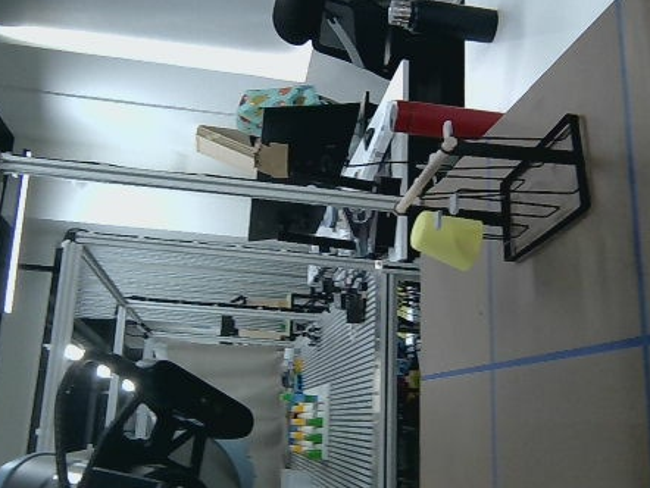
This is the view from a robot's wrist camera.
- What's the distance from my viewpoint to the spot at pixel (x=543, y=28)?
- 122 centimetres
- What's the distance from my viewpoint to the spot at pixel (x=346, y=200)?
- 150 centimetres
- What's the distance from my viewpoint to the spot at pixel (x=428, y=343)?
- 143 centimetres
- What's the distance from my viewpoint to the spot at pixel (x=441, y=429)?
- 130 centimetres
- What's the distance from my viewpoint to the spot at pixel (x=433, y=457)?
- 133 centimetres
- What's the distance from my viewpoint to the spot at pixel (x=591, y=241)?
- 80 centimetres
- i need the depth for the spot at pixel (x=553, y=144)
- 91 centimetres
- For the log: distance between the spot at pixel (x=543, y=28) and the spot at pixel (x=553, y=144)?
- 40 centimetres
